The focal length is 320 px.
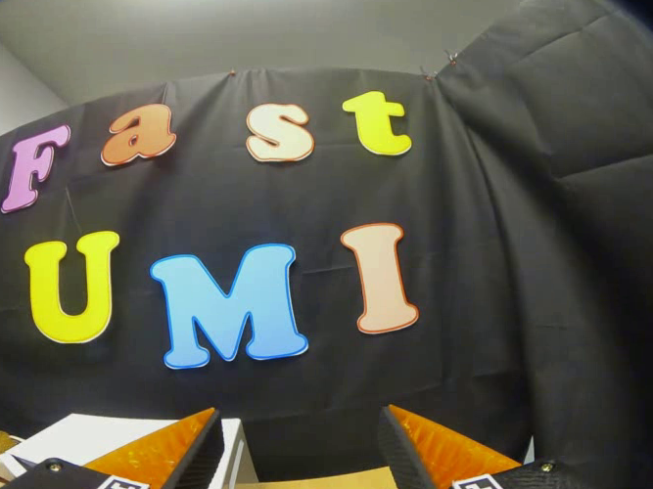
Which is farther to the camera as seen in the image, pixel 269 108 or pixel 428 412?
pixel 269 108

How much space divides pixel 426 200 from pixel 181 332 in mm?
730

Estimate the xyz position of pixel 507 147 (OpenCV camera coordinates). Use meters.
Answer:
(0.445, -0.285, 0.645)

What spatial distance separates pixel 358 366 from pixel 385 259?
304 mm

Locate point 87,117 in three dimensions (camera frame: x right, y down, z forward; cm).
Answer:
(-74.7, -50.7, 71.3)

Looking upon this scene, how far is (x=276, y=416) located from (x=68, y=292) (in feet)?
2.10

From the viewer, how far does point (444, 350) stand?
72.8cm

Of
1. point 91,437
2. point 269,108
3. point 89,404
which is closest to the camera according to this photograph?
point 91,437

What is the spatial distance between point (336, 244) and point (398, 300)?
22.2cm

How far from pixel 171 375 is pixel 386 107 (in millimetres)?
1047

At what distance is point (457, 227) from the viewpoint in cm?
77.7

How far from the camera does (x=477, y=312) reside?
2.324ft

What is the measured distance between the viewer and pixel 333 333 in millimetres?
708

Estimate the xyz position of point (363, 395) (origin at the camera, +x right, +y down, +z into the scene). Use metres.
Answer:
(0.098, 0.412, 0.673)

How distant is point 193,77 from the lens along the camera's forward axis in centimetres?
83.0

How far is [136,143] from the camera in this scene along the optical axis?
72.2 cm

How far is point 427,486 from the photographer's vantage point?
0.07 m

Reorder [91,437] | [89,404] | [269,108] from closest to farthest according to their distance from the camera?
[91,437] → [89,404] → [269,108]

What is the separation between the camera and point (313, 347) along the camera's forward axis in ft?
2.27

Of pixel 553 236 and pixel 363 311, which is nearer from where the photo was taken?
pixel 553 236

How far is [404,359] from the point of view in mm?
711

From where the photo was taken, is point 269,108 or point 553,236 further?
point 269,108

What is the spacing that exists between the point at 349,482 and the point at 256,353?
41.4 cm
